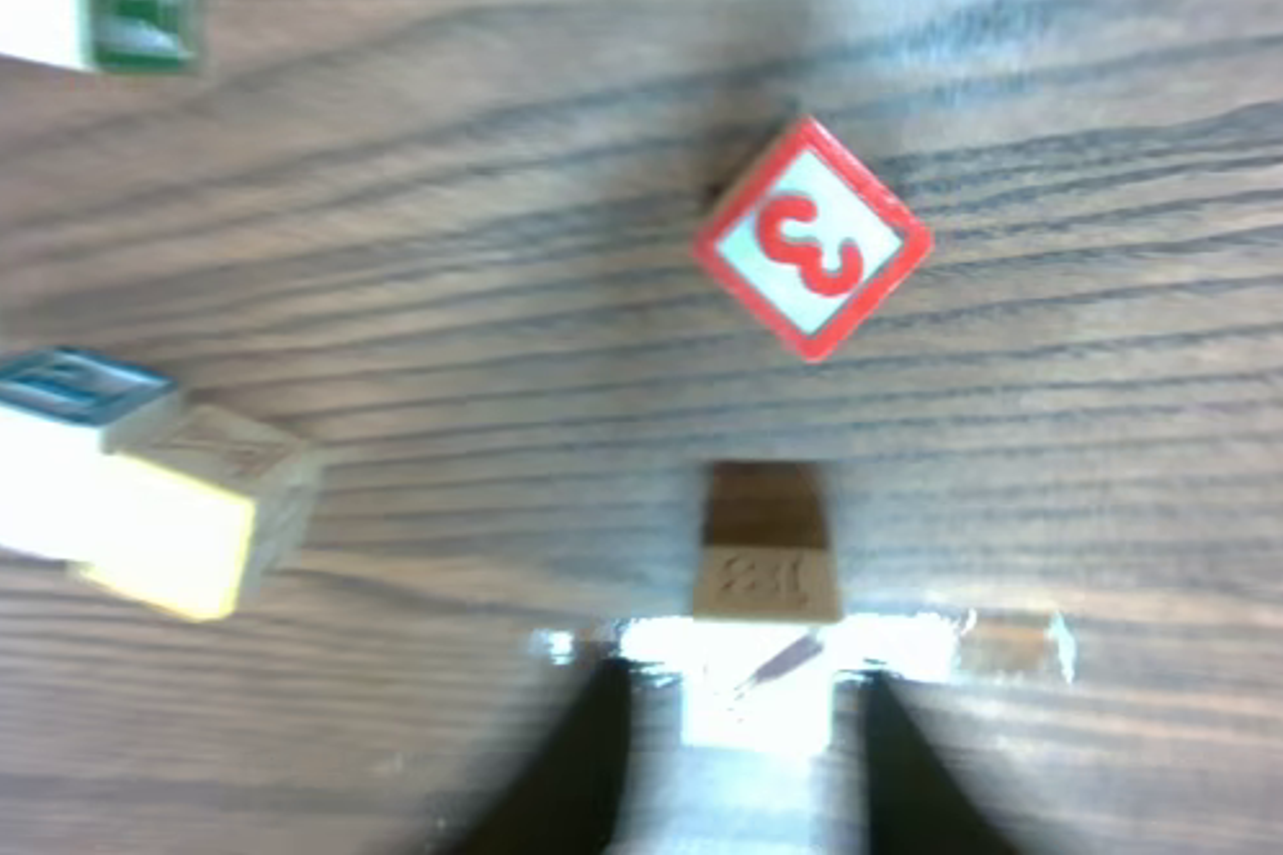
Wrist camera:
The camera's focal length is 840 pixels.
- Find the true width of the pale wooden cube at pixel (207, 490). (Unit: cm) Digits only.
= 4.2
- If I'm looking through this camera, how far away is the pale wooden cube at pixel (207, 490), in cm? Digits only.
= 16.1
